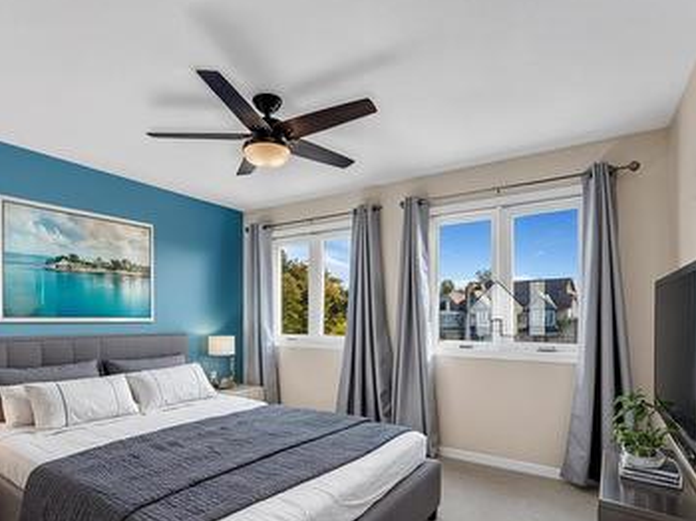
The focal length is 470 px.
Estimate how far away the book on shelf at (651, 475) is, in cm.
217.4
